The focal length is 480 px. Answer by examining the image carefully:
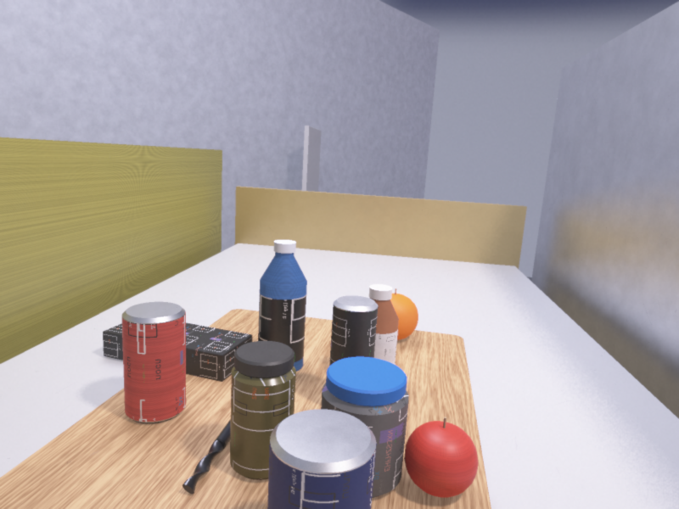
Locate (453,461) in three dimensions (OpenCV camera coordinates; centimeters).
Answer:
(9.9, 17.9, 41.8)

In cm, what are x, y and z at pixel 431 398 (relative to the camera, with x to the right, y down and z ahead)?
(11.9, 18.7, 62.6)

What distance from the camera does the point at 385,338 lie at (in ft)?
2.038

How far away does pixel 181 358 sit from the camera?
1.761 ft

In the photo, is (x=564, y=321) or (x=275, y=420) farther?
(x=564, y=321)

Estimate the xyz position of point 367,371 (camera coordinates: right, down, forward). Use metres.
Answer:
(0.026, 0.109, 0.448)

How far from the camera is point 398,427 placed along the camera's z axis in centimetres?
42.7

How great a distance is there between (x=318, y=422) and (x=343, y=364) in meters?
0.113

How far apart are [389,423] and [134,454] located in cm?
25.7

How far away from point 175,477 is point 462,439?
266 mm

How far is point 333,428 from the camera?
0.343 m

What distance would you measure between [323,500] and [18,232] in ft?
2.259

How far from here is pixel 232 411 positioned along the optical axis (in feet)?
1.465

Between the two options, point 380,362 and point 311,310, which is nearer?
point 380,362

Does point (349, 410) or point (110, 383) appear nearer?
point (349, 410)

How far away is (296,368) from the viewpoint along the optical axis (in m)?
0.678

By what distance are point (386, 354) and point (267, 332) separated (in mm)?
164

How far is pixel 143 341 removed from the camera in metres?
0.506

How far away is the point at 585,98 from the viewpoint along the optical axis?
1.198 metres

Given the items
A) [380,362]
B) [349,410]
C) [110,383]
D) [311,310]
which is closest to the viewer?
[349,410]

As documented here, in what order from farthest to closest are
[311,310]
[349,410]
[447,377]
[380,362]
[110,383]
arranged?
[311,310] → [447,377] → [110,383] → [380,362] → [349,410]

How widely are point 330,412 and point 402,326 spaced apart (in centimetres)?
43.3

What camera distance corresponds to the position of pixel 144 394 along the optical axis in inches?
20.41
